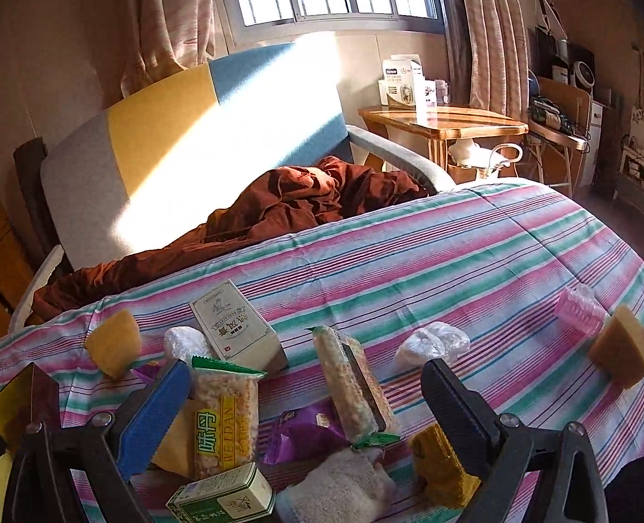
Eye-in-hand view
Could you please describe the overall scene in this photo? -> A sunlit room is seen from above a surface covered in a striped cloth, where packets, sponge-like blocks, crumpled plastic and small boxes are scattered. Dark gripper arms reach in from the lower edge on both sides. Behind them are a sofa with yellow and blue sections, a wooden table and a curtained window.
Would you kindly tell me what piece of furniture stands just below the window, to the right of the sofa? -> A small wooden table
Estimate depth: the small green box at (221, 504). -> The depth is 12 cm.
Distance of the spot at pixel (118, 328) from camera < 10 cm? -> no
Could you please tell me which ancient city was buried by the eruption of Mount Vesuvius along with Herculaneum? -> Pompeii was buried along with Herculaneum in AD 79.
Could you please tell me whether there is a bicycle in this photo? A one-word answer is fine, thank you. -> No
